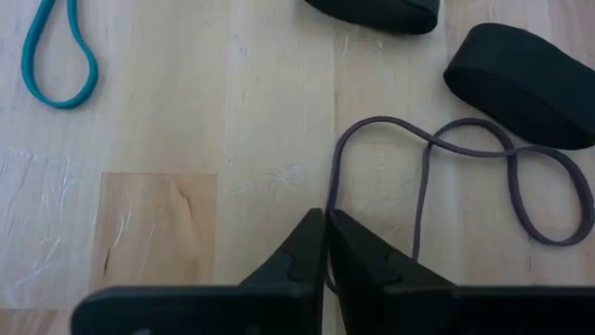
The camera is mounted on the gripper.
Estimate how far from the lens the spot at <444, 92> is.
Close to 11.4cm.
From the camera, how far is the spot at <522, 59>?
About 10.0cm from the camera.
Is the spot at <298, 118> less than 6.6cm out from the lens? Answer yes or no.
no
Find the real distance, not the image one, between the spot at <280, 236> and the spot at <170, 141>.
Straight line: 5.3cm.
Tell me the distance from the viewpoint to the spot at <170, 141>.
Depth: 10.9cm.
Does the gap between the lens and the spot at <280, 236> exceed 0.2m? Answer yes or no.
no
